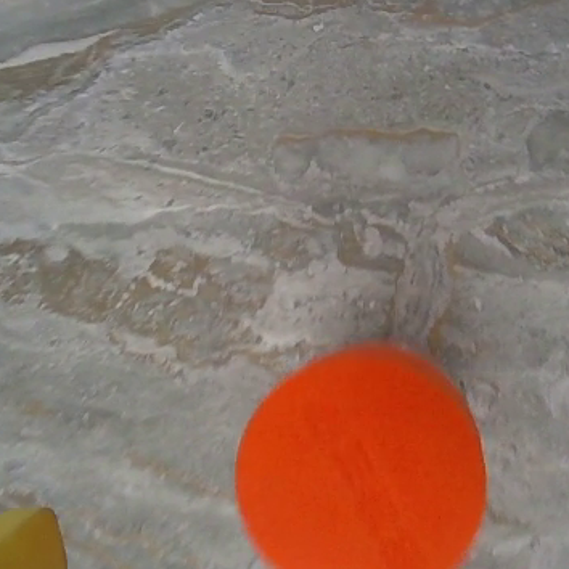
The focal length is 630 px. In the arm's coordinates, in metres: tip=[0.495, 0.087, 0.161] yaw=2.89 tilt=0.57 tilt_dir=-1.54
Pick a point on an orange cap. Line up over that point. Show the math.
Orange cap: pixel (364, 471)
Where the gripper would land: (346, 494)
Error right in the image ~ 0.003 m
Error up in the image ~ 0.004 m
Image right, in the arm's axes = (cos(yaw), sin(yaw)) = (cos(2.89), sin(2.89)) = (-0.969, 0.249)
Image up, in the arm's axes = (-sin(yaw), cos(yaw)) = (-0.249, -0.969)
Move = error right * image right + error up * image up = 0.003 * (-0.969, 0.249) + 0.004 * (-0.249, -0.969) = (-0.004, -0.003) m
New position = tip + move = (0.495, 0.087) + (-0.004, -0.003) = (0.491, 0.084) m
Distance to move = sqrt((-0.004)**2 + (-0.003)**2) = 0.005 m
Lined up before the move (within 0.02 m)? 0.005 < 0.02, so yes
